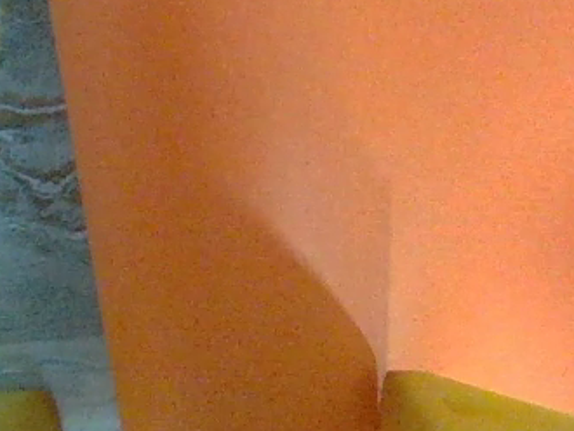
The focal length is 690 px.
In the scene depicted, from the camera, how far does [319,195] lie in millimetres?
83

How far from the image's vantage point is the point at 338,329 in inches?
3.60

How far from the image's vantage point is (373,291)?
0.301 ft

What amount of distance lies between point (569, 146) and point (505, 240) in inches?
0.60

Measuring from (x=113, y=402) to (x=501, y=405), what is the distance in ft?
0.159

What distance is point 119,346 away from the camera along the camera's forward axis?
0.280ft

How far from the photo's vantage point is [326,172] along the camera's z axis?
8.2 cm

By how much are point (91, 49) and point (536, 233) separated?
0.066 m

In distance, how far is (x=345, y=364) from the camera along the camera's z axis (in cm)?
9.4

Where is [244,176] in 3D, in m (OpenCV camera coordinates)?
(-0.005, -0.005, 0.078)

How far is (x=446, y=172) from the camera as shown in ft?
0.294

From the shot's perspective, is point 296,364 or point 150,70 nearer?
point 150,70

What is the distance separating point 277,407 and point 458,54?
50 mm

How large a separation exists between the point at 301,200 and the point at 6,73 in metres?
0.037

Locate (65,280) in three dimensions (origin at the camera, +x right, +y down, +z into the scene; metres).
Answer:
(-0.027, 0.008, 0.082)

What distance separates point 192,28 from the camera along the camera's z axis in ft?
0.226

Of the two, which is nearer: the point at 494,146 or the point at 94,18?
the point at 94,18

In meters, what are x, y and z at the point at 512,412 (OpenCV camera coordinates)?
(0.025, 0.022, 0.082)

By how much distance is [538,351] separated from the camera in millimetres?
110

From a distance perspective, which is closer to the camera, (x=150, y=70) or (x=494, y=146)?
(x=150, y=70)

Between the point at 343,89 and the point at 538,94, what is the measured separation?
28 mm
